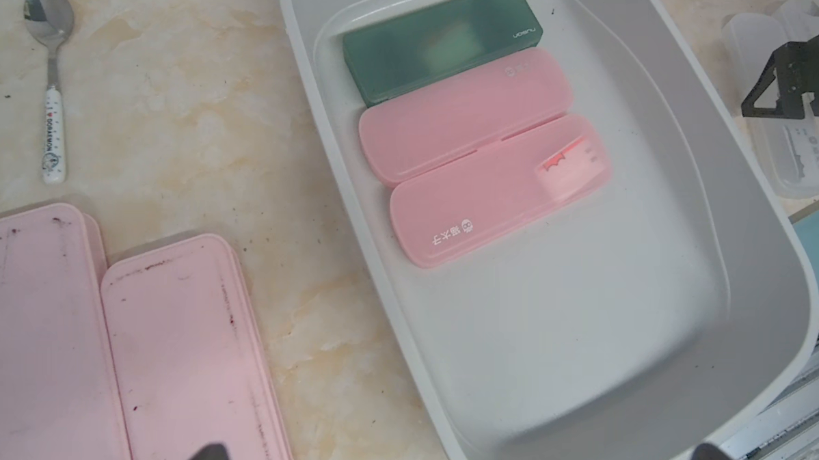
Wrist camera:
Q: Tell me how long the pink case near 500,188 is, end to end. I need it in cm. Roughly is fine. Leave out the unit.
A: 21
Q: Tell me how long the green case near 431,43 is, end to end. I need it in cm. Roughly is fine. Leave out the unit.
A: 19
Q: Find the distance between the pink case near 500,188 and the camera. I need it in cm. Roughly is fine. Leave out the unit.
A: 41
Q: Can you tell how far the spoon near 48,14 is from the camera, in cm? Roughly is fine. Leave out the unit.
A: 40
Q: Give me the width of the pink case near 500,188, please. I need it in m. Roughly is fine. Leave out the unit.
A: 0.07
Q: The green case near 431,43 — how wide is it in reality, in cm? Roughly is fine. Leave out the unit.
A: 7
